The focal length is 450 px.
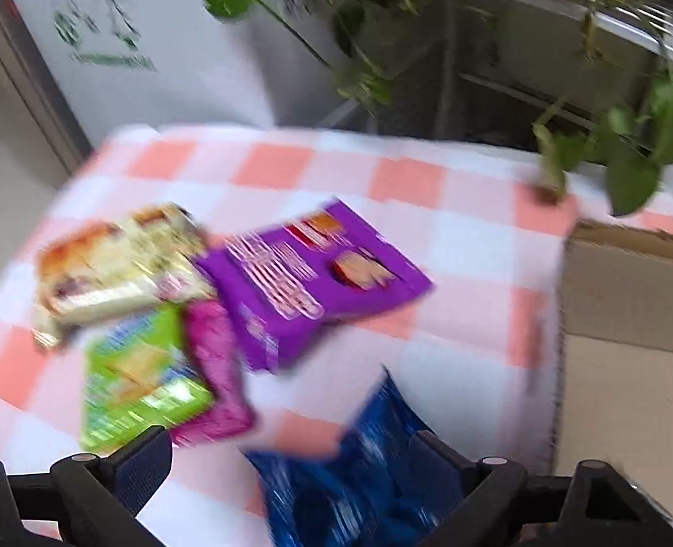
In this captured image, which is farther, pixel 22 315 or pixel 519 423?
pixel 22 315

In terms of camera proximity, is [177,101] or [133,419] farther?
[177,101]

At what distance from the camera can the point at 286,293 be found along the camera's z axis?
0.223m

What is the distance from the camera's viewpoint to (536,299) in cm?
25.6

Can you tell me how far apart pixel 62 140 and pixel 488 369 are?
0.819m

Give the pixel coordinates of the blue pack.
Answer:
(364, 493)

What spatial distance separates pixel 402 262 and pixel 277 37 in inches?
8.69

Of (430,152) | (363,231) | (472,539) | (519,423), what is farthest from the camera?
(430,152)

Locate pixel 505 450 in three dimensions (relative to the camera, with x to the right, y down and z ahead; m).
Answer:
(0.085, 0.084, 0.200)

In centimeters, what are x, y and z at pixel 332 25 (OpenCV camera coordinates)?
(0.2, -23.5, 38.3)

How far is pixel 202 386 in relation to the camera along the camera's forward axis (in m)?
0.198

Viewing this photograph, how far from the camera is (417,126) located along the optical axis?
0.592 meters

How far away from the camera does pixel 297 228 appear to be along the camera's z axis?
0.261 meters

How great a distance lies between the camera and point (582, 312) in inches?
8.11

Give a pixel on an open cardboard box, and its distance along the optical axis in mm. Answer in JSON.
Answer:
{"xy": [668, 377], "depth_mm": 200}

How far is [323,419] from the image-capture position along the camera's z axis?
21.7cm

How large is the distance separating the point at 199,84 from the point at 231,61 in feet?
0.215

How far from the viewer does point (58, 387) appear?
23.9 cm

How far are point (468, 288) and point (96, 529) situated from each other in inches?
9.47
